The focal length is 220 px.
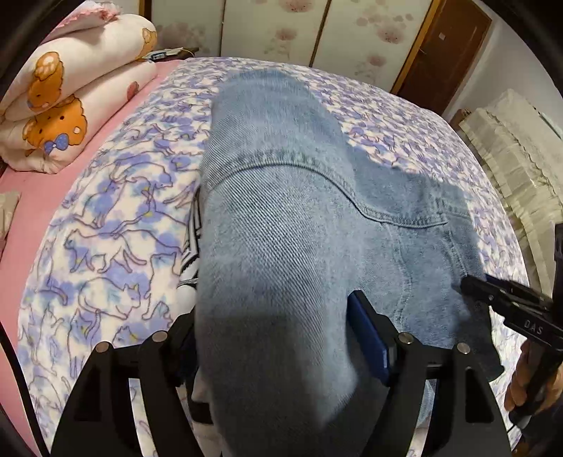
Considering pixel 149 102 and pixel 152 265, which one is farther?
pixel 149 102

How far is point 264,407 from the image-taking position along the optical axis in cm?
6.4

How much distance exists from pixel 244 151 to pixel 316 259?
63 millimetres

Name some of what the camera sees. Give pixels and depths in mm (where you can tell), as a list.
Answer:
- rolled bear-print quilt (70, 91)
- cream covered cabinet (520, 151)
- light blue denim jacket (282, 246): 85 mm
- pink sheet (38, 204)
- wooden door (440, 45)

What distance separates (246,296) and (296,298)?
19 millimetres

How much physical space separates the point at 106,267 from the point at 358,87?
3.646 feet

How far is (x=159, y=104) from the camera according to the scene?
0.473 meters

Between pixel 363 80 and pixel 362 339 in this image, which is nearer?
pixel 362 339

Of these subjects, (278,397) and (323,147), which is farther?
(323,147)

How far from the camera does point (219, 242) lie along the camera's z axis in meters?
0.088

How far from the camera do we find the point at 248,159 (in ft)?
0.327

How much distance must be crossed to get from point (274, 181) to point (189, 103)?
59.4 cm

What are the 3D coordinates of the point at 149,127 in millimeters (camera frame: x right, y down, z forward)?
(-318, -272, 410)

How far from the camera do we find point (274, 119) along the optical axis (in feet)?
0.386

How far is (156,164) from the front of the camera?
1.171 feet

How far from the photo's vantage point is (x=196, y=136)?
0.422 metres

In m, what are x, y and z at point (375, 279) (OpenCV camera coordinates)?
(0.070, 0.030, 0.146)

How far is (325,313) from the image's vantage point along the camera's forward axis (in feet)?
0.272
